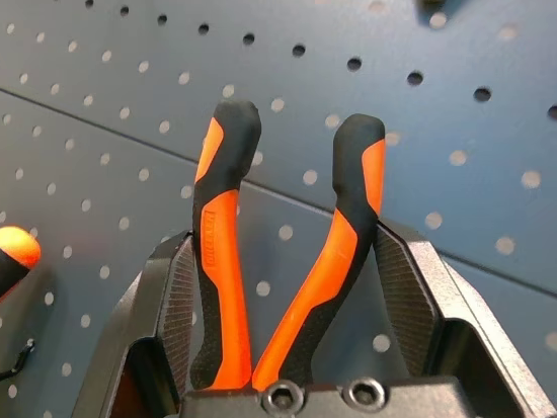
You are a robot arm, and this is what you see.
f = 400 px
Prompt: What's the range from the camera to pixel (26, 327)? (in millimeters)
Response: 178 millimeters

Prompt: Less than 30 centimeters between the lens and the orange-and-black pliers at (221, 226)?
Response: Yep

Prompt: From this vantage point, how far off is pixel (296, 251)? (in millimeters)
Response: 151 millimeters

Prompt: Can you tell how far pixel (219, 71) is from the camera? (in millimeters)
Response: 172 millimeters

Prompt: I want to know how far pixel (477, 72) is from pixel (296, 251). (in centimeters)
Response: 9.1 centimeters

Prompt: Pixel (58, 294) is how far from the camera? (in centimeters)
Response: 17.6 centimeters

